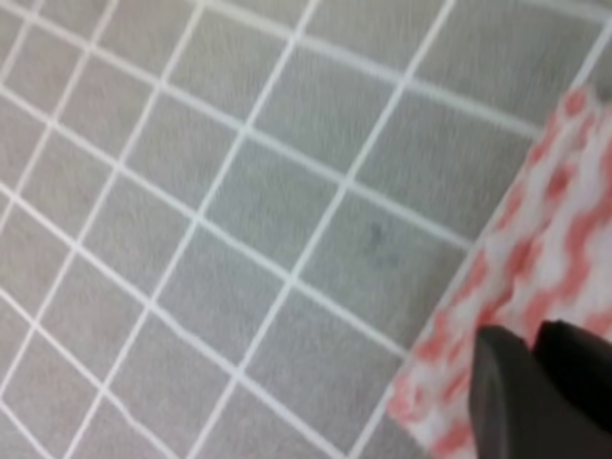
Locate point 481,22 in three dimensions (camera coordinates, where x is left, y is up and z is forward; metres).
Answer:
(-0.059, 0.071, 0.186)

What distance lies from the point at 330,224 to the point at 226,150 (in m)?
0.05

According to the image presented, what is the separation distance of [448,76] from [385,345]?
88 mm

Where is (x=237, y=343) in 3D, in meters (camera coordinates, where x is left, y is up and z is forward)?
(0.021, -0.035, 0.209)

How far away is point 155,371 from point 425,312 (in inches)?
4.21

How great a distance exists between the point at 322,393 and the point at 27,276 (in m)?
0.15

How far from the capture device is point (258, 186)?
21.3cm

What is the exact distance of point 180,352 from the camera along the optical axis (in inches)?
8.65

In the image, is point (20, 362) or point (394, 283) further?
point (20, 362)

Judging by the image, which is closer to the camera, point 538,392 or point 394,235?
point 538,392

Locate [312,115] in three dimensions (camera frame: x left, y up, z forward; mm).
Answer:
(-6, 47, 207)

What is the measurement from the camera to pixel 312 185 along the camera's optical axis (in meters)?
0.20

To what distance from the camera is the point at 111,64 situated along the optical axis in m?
0.25

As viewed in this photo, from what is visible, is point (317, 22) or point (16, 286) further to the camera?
point (16, 286)

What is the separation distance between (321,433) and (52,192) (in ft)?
0.53

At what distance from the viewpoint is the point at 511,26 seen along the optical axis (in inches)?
7.15

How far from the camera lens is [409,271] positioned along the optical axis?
0.604 feet

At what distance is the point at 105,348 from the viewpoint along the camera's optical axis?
0.24 m

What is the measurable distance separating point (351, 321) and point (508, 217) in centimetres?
5.8

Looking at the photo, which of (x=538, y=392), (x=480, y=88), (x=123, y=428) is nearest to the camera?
(x=538, y=392)

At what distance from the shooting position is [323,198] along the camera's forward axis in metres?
0.20

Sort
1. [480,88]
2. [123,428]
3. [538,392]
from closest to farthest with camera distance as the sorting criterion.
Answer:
[538,392], [480,88], [123,428]

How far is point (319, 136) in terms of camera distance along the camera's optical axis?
8.06 inches
